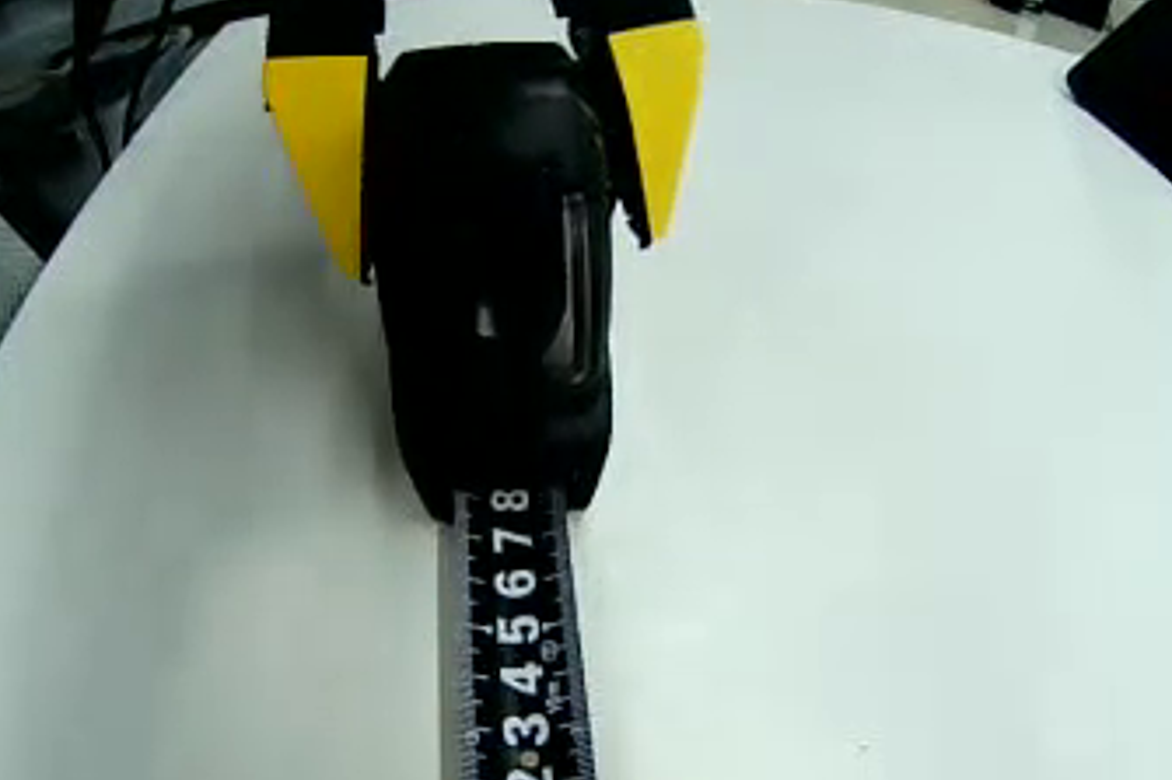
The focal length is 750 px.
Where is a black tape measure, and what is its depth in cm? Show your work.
Position in the image: (523, 683)
Edges: (457, 705), (582, 692)
Size in pixels = √((582 - 457)² + (705 - 692)²) = 126 px
True size ≈ 2.3 cm
Distance = focal length × true size / size in pixels = 750 × 2.3 / 126 = 13.7 cm
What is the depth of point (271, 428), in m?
0.18
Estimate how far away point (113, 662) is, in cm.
14.2
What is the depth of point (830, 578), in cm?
15.0
